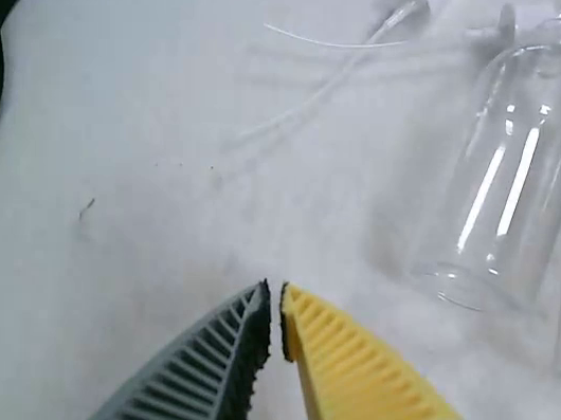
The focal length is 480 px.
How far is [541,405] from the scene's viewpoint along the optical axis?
151 millimetres

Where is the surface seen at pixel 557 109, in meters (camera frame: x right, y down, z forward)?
(0.115, -0.042, 0.194)

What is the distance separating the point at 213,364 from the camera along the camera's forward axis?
100 mm

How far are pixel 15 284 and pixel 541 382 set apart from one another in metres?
0.225

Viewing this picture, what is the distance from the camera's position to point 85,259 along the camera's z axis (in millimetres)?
225

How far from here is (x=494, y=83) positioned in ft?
0.680

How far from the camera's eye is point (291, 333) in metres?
0.121

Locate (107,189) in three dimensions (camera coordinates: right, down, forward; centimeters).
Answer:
(-8.5, -1.0, 23.9)

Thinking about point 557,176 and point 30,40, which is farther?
point 30,40

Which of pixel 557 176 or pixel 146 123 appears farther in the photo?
pixel 146 123

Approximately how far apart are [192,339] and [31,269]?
0.520ft

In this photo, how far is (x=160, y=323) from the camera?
200 mm

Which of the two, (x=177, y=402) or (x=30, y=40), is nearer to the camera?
(x=177, y=402)

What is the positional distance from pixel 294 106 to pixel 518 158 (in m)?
0.103

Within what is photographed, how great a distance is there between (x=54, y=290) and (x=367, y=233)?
0.144 m

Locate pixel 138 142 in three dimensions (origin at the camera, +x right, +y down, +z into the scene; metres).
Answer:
(-0.072, -0.034, 0.248)

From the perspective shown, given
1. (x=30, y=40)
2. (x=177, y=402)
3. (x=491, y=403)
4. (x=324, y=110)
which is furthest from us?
(x=30, y=40)

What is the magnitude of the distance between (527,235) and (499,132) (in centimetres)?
4.7

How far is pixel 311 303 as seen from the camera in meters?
0.126

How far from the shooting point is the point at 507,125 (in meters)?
0.197

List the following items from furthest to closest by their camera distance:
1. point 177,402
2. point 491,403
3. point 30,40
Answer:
1. point 30,40
2. point 491,403
3. point 177,402

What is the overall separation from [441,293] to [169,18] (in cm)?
21.8

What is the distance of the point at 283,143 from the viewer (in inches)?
8.79
